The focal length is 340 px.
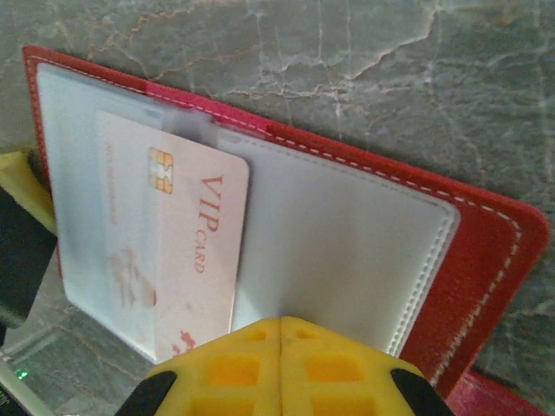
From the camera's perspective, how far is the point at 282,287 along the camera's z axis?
90 millimetres

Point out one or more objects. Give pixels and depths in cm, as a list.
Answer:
- pinkish-white credit card (186, 242): 10.1 cm
- card holder (486, 260): 6.6 cm

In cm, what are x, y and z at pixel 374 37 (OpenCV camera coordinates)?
(1.8, -3.3, 6.6)

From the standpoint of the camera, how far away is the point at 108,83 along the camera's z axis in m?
0.105

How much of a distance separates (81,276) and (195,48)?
104mm

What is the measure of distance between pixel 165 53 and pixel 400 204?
74 mm

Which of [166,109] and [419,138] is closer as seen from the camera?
[419,138]

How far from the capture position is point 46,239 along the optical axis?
0.442 feet

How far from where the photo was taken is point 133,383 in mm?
166

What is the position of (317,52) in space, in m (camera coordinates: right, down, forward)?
(0.008, -0.033, 0.072)

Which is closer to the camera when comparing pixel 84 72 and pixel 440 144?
pixel 440 144

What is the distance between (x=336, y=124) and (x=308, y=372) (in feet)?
0.175

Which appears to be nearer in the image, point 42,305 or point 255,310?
point 255,310

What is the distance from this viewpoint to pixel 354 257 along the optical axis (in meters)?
0.078

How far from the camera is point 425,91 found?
0.211 ft

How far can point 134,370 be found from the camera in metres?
0.162

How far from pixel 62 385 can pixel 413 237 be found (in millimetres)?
255

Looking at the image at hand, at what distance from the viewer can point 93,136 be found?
108mm
